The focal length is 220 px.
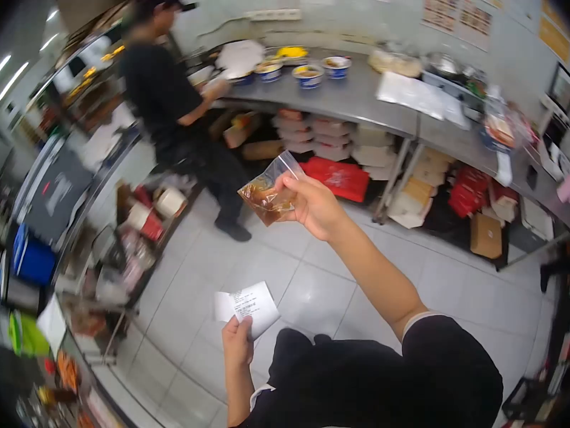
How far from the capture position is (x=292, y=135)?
152.3cm

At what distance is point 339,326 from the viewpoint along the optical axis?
3.857 feet

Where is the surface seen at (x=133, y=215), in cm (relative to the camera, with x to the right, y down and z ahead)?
(-114.7, 0.9, 137.2)

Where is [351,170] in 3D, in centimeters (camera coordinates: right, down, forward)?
(46.6, -29.9, 146.0)

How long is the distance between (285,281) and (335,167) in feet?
2.789

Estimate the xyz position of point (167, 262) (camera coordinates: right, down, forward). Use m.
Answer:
(-0.890, 0.364, 1.465)

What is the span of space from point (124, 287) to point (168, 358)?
0.605 meters

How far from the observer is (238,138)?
1698mm

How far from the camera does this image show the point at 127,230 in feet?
4.510

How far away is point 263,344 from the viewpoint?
3.780 ft

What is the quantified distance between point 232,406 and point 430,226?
4.950ft

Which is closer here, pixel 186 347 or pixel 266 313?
pixel 266 313

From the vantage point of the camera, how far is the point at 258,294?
0.387 metres

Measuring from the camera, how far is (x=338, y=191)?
4.836ft

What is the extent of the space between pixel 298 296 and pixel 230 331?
1.017 meters

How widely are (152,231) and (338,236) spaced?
1.574 metres

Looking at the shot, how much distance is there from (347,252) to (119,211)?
1791mm

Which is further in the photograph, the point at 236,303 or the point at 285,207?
the point at 236,303

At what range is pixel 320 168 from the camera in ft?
4.912

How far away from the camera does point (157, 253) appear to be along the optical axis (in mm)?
1449

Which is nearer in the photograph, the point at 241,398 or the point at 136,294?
the point at 241,398
